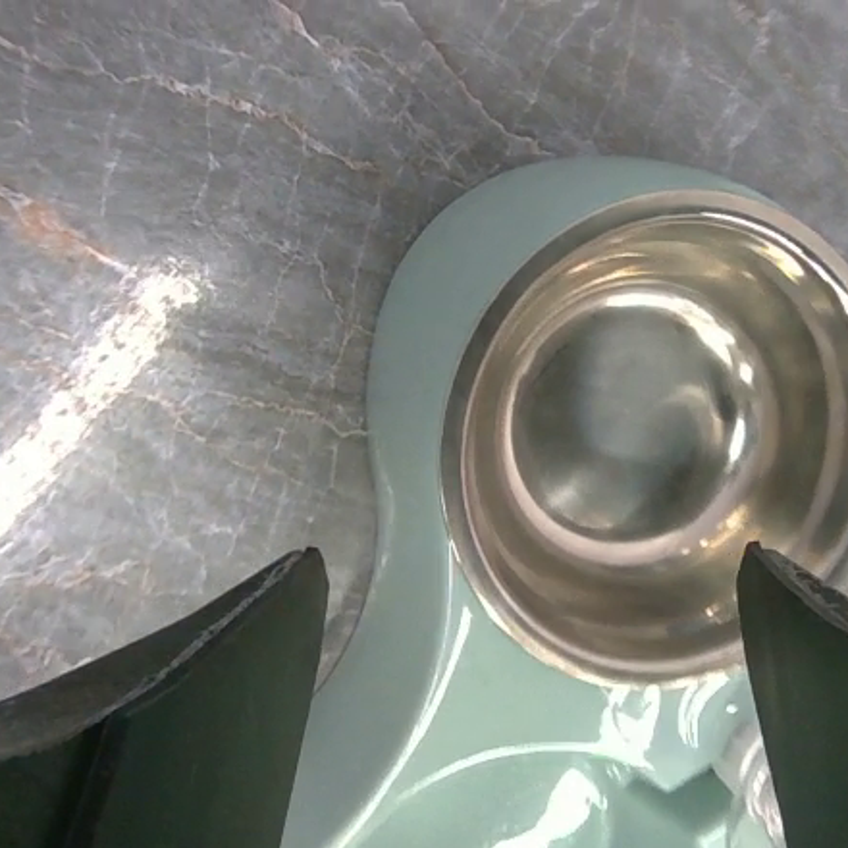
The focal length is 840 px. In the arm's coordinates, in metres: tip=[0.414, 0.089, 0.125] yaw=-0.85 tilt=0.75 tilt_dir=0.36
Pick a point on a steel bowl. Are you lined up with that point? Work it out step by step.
Steel bowl: pixel (669, 413)
Going straight down, the gripper lands at: (457, 494)
Offset right in the picture ~ 0.081 m
Offset up in the picture ~ 0.011 m
Picture right, in the arm's axes = (cos(yaw), sin(yaw)) = (cos(-0.85), sin(-0.85)) = (0.660, -0.751)
Picture up, in the arm's axes = (-sin(yaw), cos(yaw)) = (0.751, 0.660)
Move = offset right * picture right + offset up * picture up = 0.081 * (0.660, -0.751) + 0.011 * (0.751, 0.660) = (0.062, -0.054) m
New position = tip + move = (0.414, 0.089) + (0.062, -0.054) = (0.476, 0.035) m
Distance to move = sqrt(0.062**2 + (-0.054)**2) = 0.082 m
Lined up (within 0.02 m)? 0.082 >= 0.02, so no
